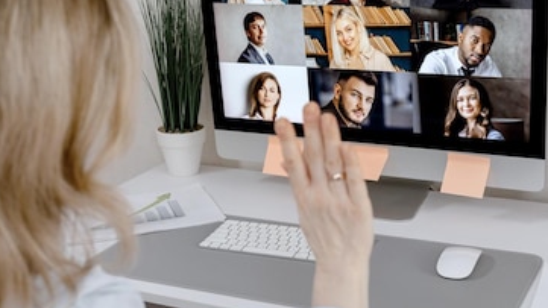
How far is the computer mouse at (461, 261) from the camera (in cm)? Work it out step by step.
Edges: (436, 263), (478, 263)
Physical size ≈ 6.5 cm
Size in the image = 478 - 436 = 42 px
Focal length ≈ 920 px
Distance from the camera = focal length * physical size / size in the image = 920 * 6.5 / 42 = 142.4 cm
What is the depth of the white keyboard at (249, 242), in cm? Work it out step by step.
Edges: (200, 243), (314, 257)
Physical size ≈ 19.6 cm
Size in the image = sqrt((314 - 200)^2 + (257 - 243)^2) = 115 px
Distance from the camera = focal length * physical size / size in the image = 920 * 19.6 / 115 = 156.8 cm
